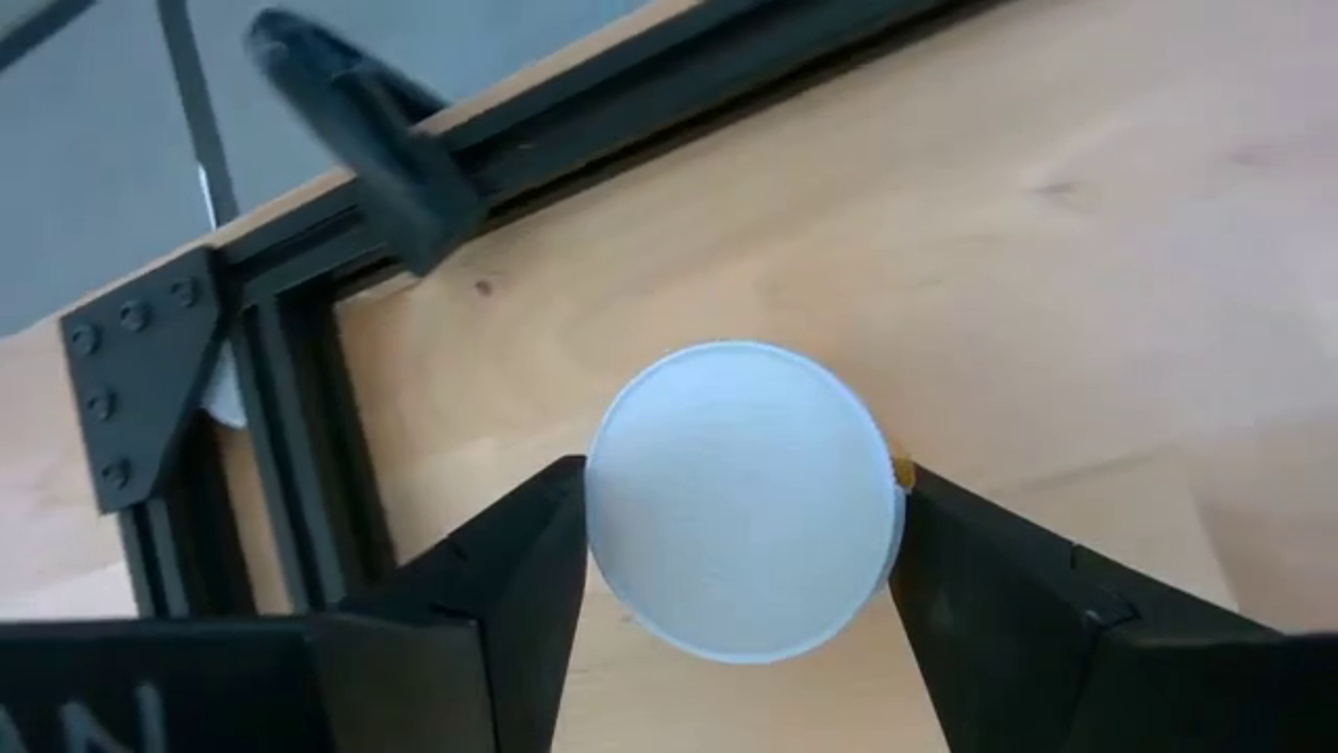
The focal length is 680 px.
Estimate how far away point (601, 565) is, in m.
0.098
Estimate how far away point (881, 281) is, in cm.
15.3
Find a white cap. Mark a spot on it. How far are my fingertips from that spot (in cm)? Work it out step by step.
Where the fingertips would meet: at (737, 501), depth ≈ 11.0 cm
White cap: at (745, 500), depth ≈ 9.3 cm
Ahead = object depth − fingertip depth = 9.3 − 11.0 = -1.7 cm
Right of the fingertips ≈ 0.0 cm
Down from the fingertips ≈ -0.3 cm
Distance = √(ahead² + right² + down²) = √((-1.7)² + 0.0² + (-0.3)²) = 1.7 cm
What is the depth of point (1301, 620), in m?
0.130
